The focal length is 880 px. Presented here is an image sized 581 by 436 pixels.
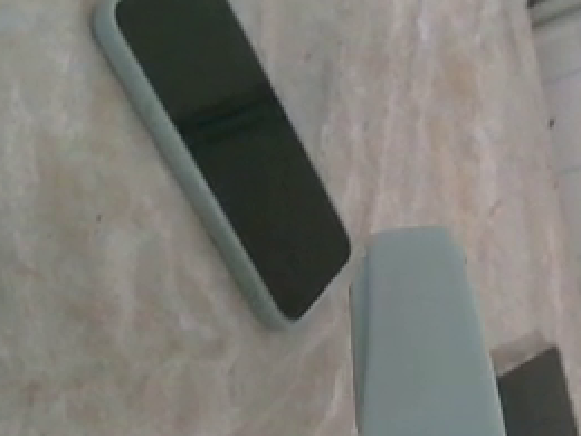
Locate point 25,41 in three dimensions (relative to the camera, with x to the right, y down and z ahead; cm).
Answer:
(-8.9, -6.0, 32.0)

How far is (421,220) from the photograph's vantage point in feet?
1.630

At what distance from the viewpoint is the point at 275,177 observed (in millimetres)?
386

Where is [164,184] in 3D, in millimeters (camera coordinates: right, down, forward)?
(-48, -12, 351)

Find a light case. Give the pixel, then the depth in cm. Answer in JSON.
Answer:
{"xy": [224, 144], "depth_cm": 36.7}

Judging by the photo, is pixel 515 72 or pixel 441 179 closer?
pixel 441 179

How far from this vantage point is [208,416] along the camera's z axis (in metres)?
0.337

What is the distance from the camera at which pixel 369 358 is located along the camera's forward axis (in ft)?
0.271

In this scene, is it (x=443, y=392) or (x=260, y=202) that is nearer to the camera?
(x=443, y=392)

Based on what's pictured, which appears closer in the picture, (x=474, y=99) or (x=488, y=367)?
(x=488, y=367)

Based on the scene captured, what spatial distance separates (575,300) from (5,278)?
479 mm

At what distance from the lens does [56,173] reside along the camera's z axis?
1.029 feet

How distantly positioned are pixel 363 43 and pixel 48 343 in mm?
273

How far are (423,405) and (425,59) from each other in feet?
1.629

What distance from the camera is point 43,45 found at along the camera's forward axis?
0.325 m

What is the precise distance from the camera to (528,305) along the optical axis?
58.4cm

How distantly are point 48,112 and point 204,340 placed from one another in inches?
3.97

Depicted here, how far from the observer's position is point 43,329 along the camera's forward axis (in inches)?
11.53
